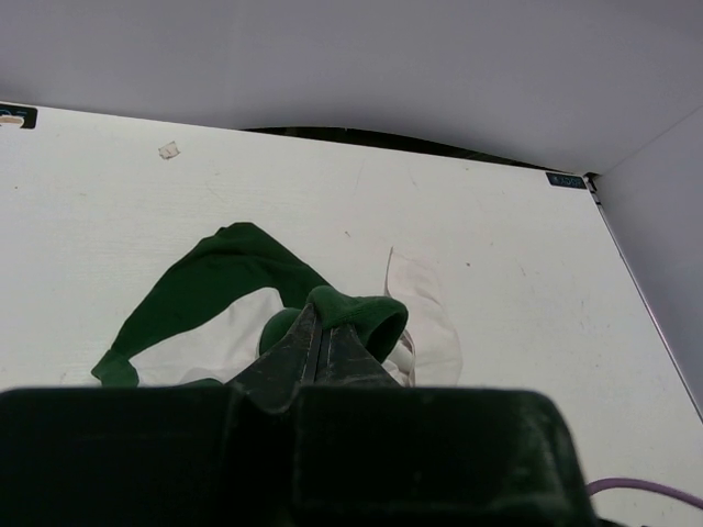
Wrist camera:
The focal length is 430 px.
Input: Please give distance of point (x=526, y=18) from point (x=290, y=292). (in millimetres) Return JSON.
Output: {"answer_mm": 486}
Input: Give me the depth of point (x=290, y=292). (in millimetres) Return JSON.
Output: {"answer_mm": 540}
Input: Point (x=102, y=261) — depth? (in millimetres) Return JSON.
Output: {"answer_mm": 483}
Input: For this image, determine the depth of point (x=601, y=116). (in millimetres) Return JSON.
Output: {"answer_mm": 780}
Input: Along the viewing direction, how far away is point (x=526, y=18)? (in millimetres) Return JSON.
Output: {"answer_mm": 578}
